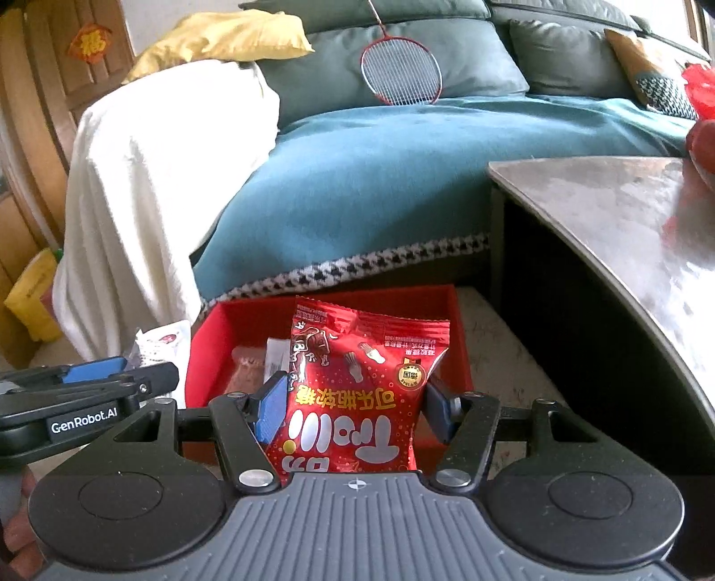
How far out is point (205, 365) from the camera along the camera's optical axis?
338 millimetres

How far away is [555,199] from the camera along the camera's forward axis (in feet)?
0.823

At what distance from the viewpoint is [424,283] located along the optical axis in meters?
0.401

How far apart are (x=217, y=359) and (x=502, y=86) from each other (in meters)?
0.970

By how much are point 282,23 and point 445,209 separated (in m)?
0.540

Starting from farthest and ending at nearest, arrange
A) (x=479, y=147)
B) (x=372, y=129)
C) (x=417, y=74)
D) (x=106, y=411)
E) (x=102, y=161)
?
(x=417, y=74) > (x=372, y=129) > (x=479, y=147) > (x=102, y=161) > (x=106, y=411)

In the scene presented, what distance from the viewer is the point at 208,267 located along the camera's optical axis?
1.230ft

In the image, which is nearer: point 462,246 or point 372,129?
point 462,246

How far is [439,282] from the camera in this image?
40.8cm

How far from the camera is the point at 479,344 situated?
1.176ft

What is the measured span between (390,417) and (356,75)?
844 mm

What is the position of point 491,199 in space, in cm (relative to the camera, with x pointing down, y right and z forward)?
(-12.0, 15.6, 35.4)

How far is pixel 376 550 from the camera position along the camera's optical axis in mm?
40

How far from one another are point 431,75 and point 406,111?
18.5 cm

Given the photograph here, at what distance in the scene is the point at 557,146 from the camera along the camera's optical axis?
0.351 meters

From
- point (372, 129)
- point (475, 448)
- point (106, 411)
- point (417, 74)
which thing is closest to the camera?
point (475, 448)

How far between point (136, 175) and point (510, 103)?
67.0 cm

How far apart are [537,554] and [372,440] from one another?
9.1 cm

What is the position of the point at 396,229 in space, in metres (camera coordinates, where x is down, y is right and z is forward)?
(-0.082, 0.042, 0.364)

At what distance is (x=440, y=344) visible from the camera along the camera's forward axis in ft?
0.438

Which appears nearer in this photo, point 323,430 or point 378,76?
point 323,430

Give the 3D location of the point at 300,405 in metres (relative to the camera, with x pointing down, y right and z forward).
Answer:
(0.042, -0.023, 0.130)
